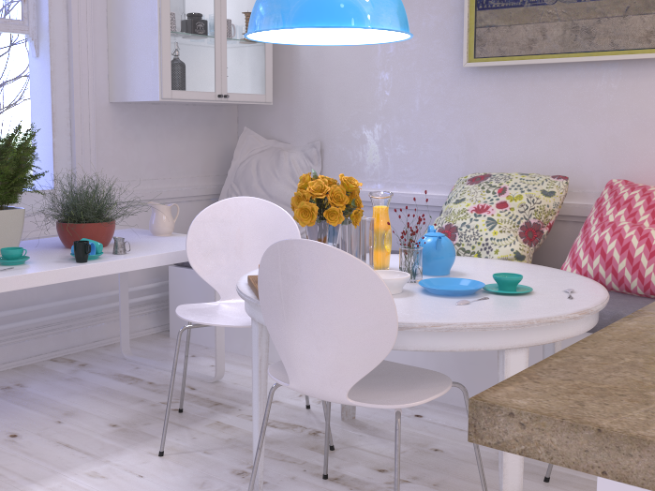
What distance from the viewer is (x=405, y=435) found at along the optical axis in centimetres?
305

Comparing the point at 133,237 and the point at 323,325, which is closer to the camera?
the point at 323,325

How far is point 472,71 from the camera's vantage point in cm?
398

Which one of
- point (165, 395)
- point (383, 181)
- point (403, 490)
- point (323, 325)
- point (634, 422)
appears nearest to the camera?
point (634, 422)

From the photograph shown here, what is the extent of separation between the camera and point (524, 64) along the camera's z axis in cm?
375

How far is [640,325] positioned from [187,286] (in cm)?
333

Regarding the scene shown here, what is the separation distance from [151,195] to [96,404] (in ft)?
4.67

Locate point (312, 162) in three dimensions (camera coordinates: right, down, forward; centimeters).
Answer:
(-8, -46, 460)

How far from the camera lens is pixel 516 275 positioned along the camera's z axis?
8.20ft

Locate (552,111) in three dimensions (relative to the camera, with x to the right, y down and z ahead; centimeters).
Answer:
(101, -60, 376)

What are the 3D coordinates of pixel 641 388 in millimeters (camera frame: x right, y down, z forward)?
(326, 148, 878)

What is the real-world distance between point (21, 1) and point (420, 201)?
218 centimetres

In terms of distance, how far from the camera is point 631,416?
792 millimetres

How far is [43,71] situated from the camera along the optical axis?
3.98 m

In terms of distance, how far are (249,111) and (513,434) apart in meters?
4.23

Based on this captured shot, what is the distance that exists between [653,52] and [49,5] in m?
2.73

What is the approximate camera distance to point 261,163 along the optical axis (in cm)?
466

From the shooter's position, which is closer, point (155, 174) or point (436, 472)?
point (436, 472)

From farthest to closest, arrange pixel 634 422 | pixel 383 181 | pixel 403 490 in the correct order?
1. pixel 383 181
2. pixel 403 490
3. pixel 634 422

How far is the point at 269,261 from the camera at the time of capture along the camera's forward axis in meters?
2.12

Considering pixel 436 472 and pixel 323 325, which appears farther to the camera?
pixel 436 472

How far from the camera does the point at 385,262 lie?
9.13 feet

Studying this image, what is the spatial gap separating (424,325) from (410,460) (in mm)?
915
